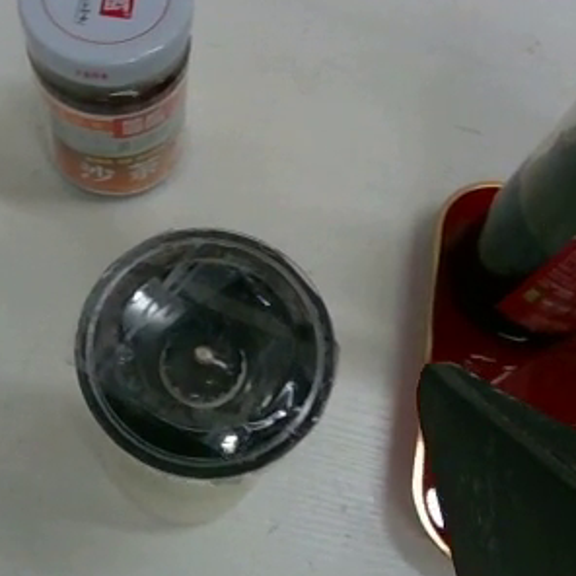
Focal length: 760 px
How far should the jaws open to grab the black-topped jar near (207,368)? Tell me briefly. It's about 60 millimetres across.
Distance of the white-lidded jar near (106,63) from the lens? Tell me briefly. About 254 millimetres.
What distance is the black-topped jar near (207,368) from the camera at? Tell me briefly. I'd say 181 millimetres.
